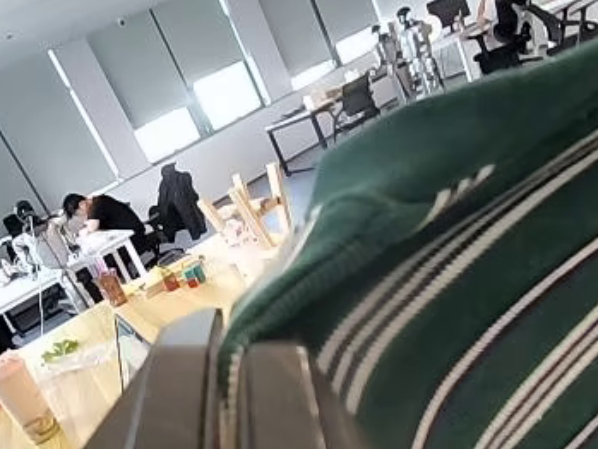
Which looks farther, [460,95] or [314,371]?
[460,95]

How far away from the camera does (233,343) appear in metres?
0.068

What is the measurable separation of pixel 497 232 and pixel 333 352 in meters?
0.033

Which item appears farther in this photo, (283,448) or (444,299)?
(444,299)

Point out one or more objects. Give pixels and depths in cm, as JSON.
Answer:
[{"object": "T-shirt", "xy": [542, 336], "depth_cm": 10.0}]

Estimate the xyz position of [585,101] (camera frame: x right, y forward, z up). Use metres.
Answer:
(0.044, 0.091, 0.019)

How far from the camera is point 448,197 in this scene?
8.7cm

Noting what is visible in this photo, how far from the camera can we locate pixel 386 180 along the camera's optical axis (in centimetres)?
8.5

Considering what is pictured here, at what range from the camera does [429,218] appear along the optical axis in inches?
3.40

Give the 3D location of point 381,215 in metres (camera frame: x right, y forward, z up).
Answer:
(0.012, 0.083, 0.001)

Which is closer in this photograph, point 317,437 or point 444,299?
point 317,437

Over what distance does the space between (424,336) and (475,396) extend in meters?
0.018

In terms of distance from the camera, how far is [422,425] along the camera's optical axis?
97mm

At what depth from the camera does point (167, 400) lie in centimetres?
5.8

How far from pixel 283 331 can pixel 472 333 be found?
3.7cm

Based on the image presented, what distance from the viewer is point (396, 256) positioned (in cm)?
8.5

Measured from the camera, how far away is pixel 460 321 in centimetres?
9.3

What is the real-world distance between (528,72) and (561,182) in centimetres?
1.8
